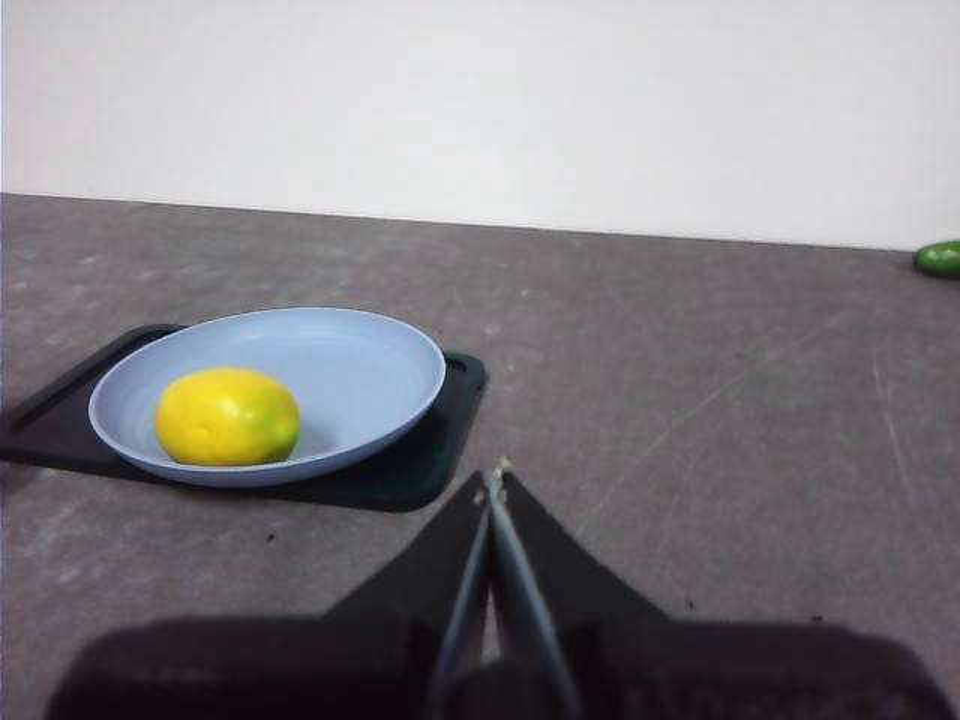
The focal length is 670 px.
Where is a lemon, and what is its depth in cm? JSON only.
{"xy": [218, 416], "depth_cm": 32.2}
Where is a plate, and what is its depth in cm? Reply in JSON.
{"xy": [362, 371], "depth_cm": 45.1}
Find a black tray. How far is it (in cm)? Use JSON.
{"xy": [48, 434], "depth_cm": 39.0}
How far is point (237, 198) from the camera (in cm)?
81.9
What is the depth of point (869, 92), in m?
0.666
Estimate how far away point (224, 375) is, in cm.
33.9
